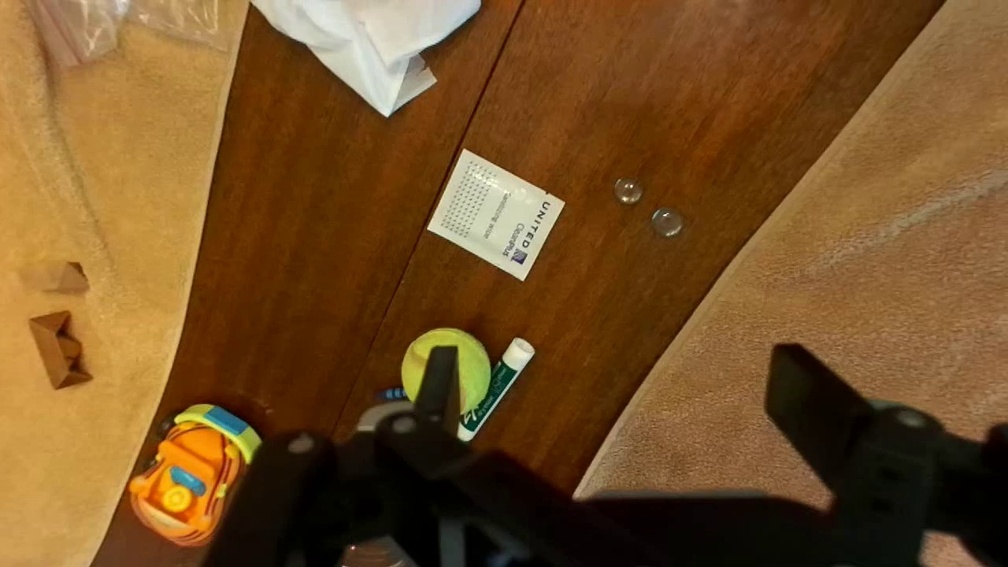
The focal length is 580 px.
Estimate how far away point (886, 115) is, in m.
0.346
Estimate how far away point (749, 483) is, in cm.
42.2
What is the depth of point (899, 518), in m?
0.082
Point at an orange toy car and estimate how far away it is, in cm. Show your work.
Location: (208, 447)
Edge pixels: (157, 531), (228, 412)
Size in the image = √((228 - 157)² + (531 - 412)²) = 139 px
Physical size ≈ 10.7 cm
Depth = focal length · physical size / size in the image = 580 · 10.7 / 139 = 44.6 cm
